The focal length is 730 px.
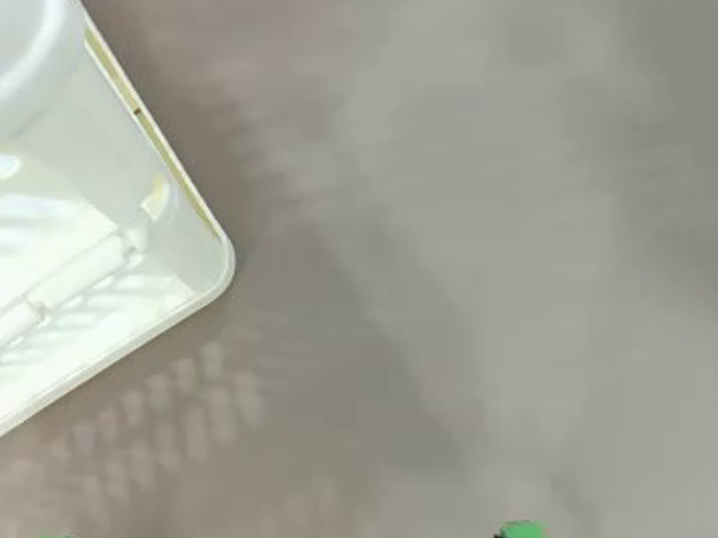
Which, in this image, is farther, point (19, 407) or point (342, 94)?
point (342, 94)

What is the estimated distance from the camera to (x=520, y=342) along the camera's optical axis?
0.253 meters

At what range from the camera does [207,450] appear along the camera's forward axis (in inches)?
9.66

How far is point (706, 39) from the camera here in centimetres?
27.9

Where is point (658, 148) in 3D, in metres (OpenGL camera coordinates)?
(0.117, 0.048, -0.268)

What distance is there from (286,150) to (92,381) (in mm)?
111

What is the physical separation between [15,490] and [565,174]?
0.775ft

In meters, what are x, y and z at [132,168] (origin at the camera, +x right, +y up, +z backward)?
(-0.047, 0.022, -0.149)

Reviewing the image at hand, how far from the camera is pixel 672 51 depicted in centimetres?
27.8

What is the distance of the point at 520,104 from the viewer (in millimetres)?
273

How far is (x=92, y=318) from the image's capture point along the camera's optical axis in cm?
20.8

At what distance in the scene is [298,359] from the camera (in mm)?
252

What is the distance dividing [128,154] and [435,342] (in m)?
0.139

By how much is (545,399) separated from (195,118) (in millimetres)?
165

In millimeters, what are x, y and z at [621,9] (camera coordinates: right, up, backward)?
(111, 110, -282)

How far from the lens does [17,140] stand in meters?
0.111

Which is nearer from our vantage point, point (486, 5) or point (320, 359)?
point (320, 359)

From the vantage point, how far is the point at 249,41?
0.280m

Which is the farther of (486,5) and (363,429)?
(486,5)

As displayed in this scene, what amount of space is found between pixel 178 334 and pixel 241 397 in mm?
32

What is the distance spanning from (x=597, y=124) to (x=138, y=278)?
179 mm
